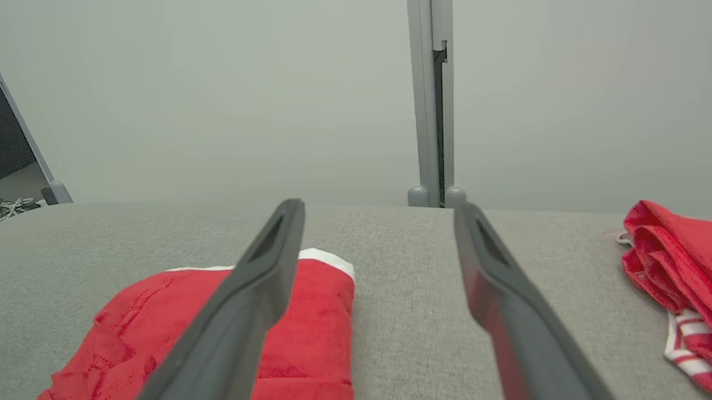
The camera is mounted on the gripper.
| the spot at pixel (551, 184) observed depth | 64 centimetres |
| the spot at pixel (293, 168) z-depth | 80 centimetres |
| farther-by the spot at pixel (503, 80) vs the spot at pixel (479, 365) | 35 centimetres |
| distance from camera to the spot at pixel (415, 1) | 57 centimetres |
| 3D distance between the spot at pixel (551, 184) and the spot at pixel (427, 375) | 52 centimetres |
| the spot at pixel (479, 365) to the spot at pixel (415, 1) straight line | 53 centimetres |
